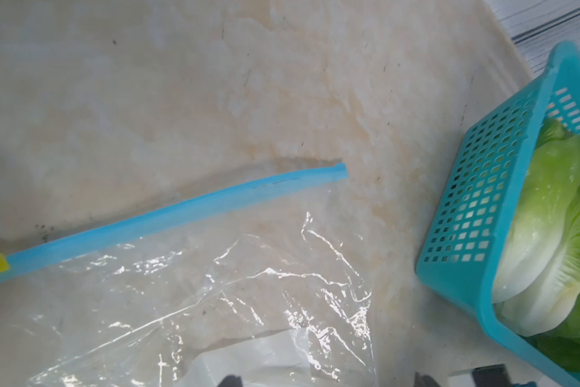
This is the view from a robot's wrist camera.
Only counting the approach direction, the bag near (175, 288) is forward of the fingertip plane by 0.089 metres.
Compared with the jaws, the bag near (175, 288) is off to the left.
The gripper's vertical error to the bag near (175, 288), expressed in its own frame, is 0.030 metres down.
